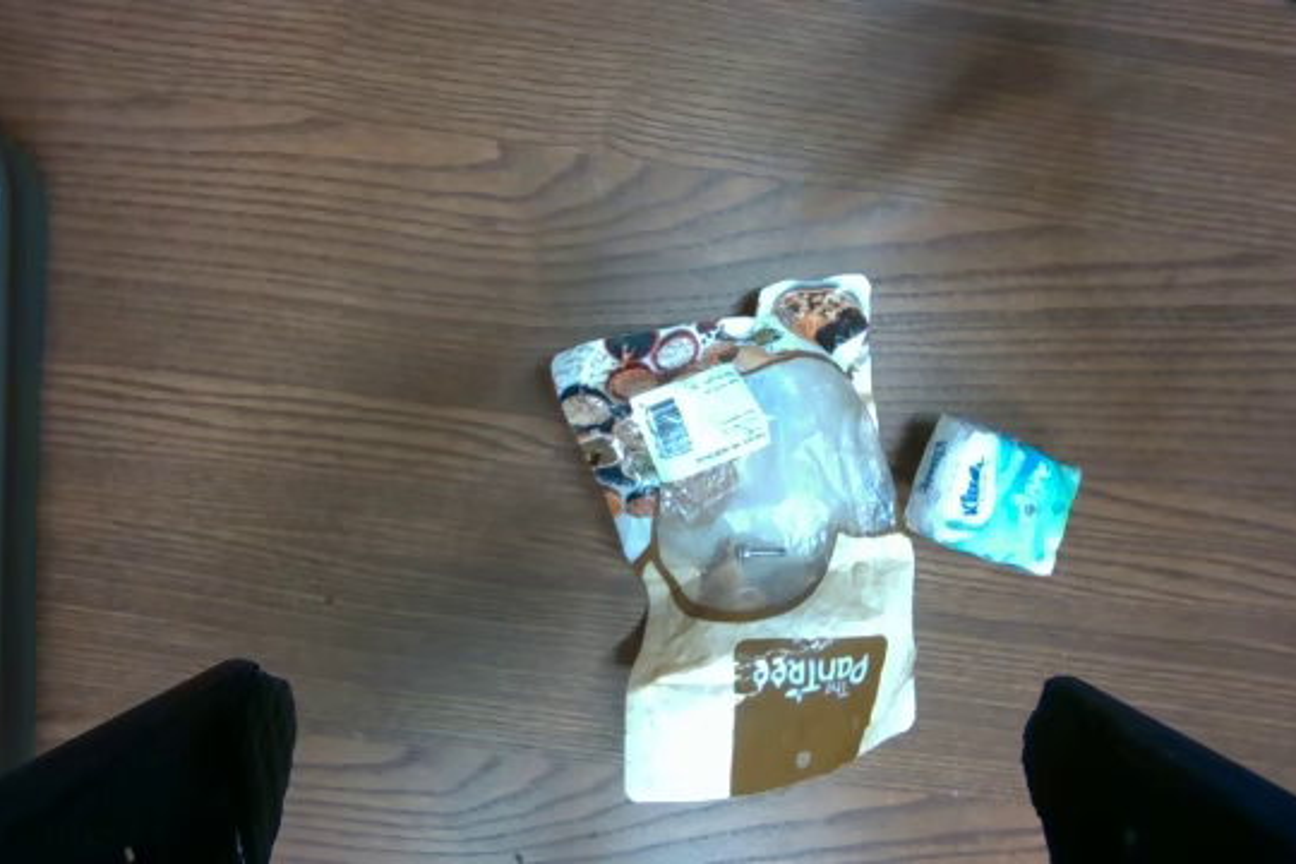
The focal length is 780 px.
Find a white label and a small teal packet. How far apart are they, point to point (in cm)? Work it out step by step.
White label: at (702, 418), depth ≈ 31.6 cm
Small teal packet: at (994, 493), depth ≈ 33.3 cm
Gap across the image ≈ 13.0 cm
Depth gap = 33.3 − 31.6 = 1.7 cm
Distance = √(gap across the image² + depth gap²) = √(13.0² + 1.7²) = 13.1 cm
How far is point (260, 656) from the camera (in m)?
0.364
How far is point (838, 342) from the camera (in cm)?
35.9
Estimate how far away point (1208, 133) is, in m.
0.370
